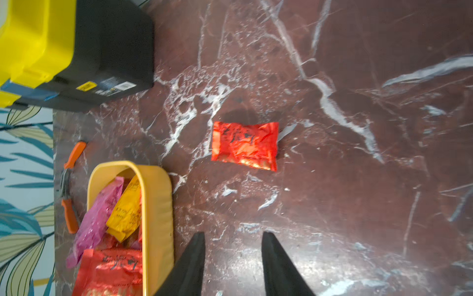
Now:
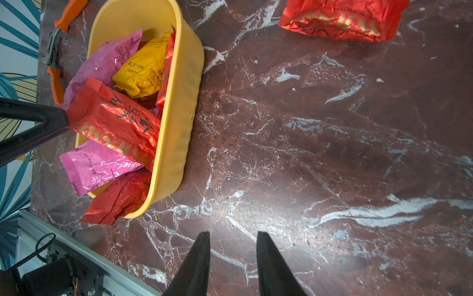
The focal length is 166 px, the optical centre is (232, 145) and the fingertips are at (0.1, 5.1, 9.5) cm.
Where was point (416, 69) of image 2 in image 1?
[305, 180]
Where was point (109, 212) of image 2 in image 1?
out of view
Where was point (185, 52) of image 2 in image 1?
[152, 194]
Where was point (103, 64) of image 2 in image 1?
[98, 218]
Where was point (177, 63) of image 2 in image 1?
[146, 207]
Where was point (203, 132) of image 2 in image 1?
[182, 241]
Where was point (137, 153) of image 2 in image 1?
[132, 289]
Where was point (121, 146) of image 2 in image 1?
[119, 292]
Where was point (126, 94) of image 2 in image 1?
[115, 241]
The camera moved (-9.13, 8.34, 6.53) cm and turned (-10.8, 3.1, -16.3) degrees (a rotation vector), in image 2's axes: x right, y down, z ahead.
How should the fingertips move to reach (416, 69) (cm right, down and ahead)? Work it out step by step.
Same point in image 1: (305, 180)
Lens distortion: small
Without the rotation = (305, 180) rotated by (10.8, -3.1, 16.3) degrees = (285, 165)
Disparity in x = 285 - 416 = -131 px
Pixels from centre = 285 - 232 = 53 px
Depth = (focal length · move right - pixels from centre · move ahead) / disparity = (166 · (-9.13) - 53 · 6.53) / (-131) = (-1515.58 - 346.09) / (-131) = -1861.67 / (-131) = 14.2 cm
Right of the camera ≈ 15.8 cm
Down from the camera ≈ -6.1 cm
From the fingertips = (right, down, depth) - fingertips = (15.8, -6.1, 14.2) - (0.1, 5.1, 9.5) = (15.7, -11.2, 4.7) cm
Between the fingers? no
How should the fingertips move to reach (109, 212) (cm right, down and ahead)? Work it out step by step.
Same point in image 1: out of view, so can't triangulate
Depth ≈ 17.9 cm
Right of the camera ≈ -13.2 cm
Down from the camera ≈ 6.7 cm
From the fingertips = (right, down, depth) - fingertips = (-13.2, 6.7, 17.9) - (0.1, 5.1, 9.5) = (-13.3, 1.6, 8.4) cm
Between the fingers? no
